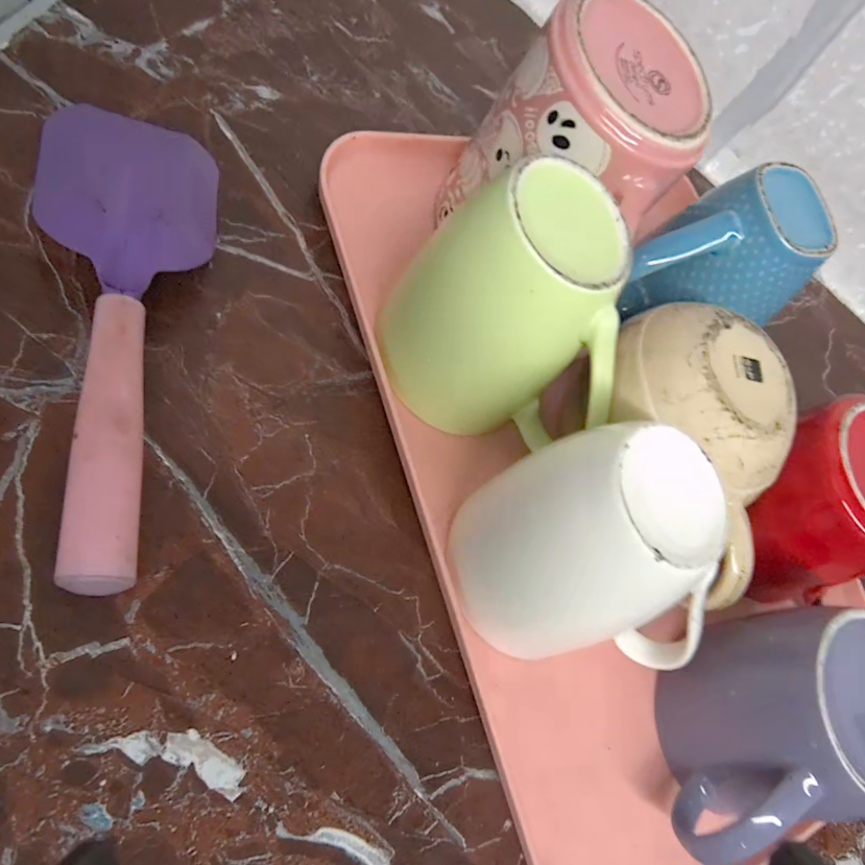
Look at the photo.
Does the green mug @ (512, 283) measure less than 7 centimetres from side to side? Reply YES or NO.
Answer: NO
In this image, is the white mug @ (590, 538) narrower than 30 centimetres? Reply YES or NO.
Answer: YES
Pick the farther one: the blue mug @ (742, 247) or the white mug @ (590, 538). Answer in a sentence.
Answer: The more distant is the blue mug.
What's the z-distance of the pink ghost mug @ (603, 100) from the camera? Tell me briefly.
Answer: Looks like 27.6 centimetres.
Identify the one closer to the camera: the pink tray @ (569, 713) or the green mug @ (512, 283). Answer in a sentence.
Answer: The nearer one is the green mug.
